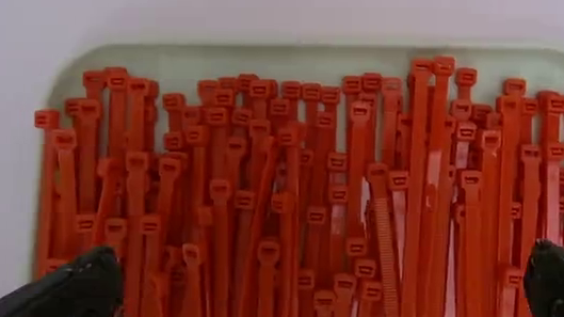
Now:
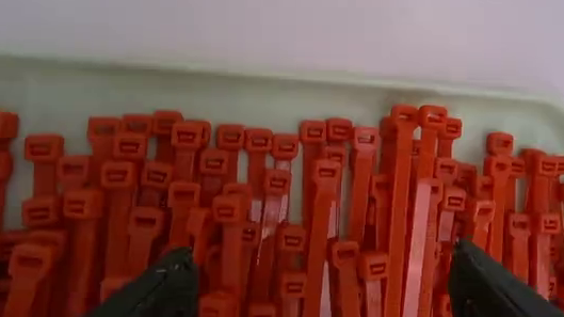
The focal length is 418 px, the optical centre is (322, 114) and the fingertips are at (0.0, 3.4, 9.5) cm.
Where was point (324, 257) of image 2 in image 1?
[361, 174]
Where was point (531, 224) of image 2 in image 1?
[542, 152]
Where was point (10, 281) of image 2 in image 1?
[160, 179]
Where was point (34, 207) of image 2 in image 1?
[170, 137]
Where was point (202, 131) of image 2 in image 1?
[269, 86]
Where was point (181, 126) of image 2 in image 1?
[255, 83]
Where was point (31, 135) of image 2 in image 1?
[165, 93]
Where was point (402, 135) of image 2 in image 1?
[418, 81]
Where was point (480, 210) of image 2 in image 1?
[486, 138]
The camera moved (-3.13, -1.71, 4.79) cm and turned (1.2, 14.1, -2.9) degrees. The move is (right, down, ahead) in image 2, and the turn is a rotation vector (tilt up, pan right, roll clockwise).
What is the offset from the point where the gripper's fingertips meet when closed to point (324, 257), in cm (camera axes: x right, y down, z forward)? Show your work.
Match in image 1: (361, 174)
Lens distortion: small
Without the rotation = (361, 174) rotated by (-1.2, -14.1, 2.9) degrees = (254, 183)
Parallax in y = 183 - 257 = -74 px
Pixels from centre = 183 - 114 = 69 px
Depth = (focal length * move down - pixels from centre * move ahead) / parallax = (418 * (-1.71) - 69 * 4.79) / (-74) = (-714.78 - 330.51) / (-74) = -1045.29 / (-74) = 14.1 cm
Right of the camera = (x - centre x) * depth / focal length = (324 - 322) * 14.1 / 418 = 0.1 cm
Down from the camera = (y - centre y) * depth / focal length = (257 - 114) * 14.1 / 418 = 4.8 cm
From the fingertips = (right, down, depth) - fingertips = (0.1, 4.8, 14.1) - (0.0, 3.4, 9.5) = (0.1, 1.4, 4.6) cm
Between the fingers? no
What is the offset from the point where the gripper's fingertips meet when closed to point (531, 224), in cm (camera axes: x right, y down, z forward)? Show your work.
Match in image 1: (542, 152)
Lens distortion: small
Without the rotation = (542, 152) rotated by (-1.2, -14.1, 2.9) degrees = (422, 165)
Parallax in x = 422 - 531 = -109 px
Pixels from centre = 422 - 322 = 100 px
Depth = (focal length * move right - pixels from centre * move ahead) / parallax = (418 * (-3.13) - 100 * 4.79) / (-109) = (-1308.34 - 479) / (-109) = -1787.34 / (-109) = 16.4 cm
Right of the camera = (x - centre x) * depth / focal length = (531 - 322) * 16.4 / 418 = 8.2 cm
Down from the camera = (y - centre y) * depth / focal length = (224 - 114) * 16.4 / 418 = 4.3 cm
From the fingertips = (right, down, depth) - fingertips = (8.2, 4.3, 16.4) - (0.0, 3.4, 9.5) = (8.2, 0.9, 6.9) cm
Between the fingers? no
